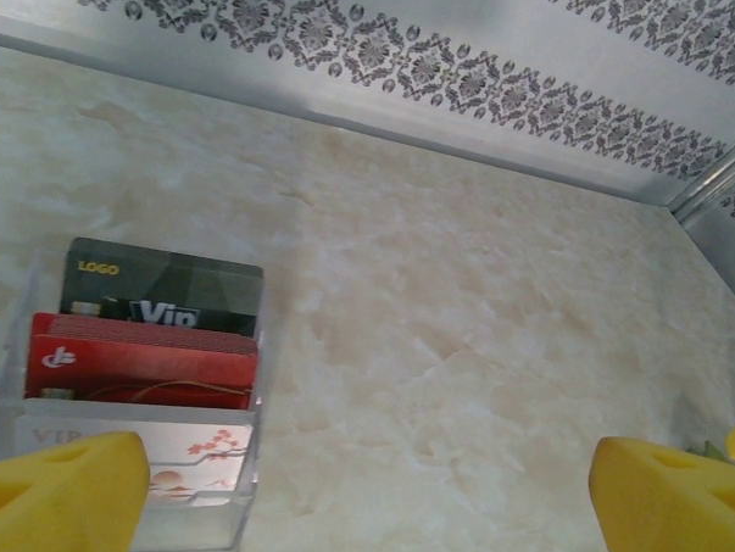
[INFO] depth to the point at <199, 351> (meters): 0.208
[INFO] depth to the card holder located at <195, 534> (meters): 0.215
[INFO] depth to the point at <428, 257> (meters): 0.416
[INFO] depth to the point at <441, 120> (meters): 0.542
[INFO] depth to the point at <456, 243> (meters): 0.446
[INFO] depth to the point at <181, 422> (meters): 0.193
